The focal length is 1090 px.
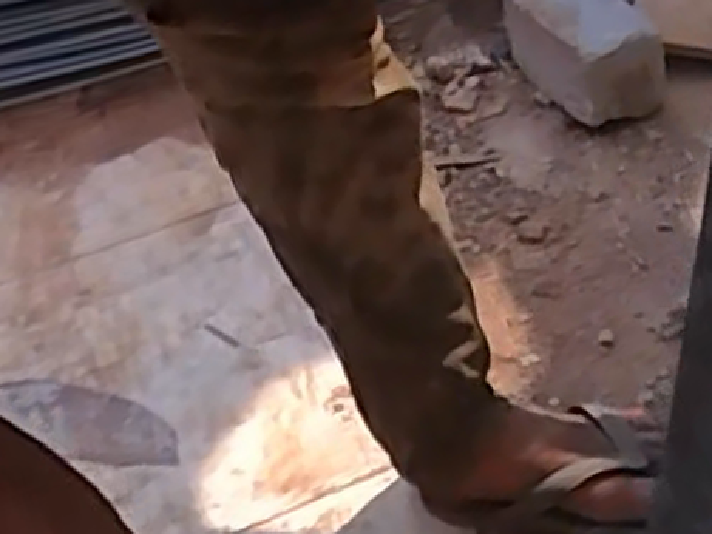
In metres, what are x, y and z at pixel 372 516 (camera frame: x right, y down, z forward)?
(0.016, 0.194, 0.898)

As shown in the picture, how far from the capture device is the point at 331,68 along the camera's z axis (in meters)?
0.569

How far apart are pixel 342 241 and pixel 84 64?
851 mm

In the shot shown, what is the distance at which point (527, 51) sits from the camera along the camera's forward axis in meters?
1.187

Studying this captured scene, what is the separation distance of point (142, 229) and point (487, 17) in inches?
18.92

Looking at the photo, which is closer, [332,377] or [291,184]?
[291,184]

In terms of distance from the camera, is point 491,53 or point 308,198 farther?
point 491,53

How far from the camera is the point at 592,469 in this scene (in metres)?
0.751

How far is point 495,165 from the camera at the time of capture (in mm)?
1154

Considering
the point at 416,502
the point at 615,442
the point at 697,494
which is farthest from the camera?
the point at 416,502

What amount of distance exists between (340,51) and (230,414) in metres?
0.510

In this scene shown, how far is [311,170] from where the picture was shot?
647mm

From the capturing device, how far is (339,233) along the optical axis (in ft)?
2.218

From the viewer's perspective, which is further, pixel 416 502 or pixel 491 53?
pixel 491 53

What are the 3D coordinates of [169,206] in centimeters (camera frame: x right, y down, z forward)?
(-19.8, -6.9, 122.5)

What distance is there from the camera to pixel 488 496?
79.1 cm

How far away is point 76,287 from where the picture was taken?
1.173 metres

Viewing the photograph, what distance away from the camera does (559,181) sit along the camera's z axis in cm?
112.1

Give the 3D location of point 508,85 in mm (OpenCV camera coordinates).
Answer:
(176, -210, 1245)

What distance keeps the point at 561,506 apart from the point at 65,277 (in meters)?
0.628

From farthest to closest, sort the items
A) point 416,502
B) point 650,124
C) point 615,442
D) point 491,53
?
point 491,53
point 650,124
point 416,502
point 615,442

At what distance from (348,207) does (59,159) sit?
730 millimetres

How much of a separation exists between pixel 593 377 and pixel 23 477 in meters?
0.686
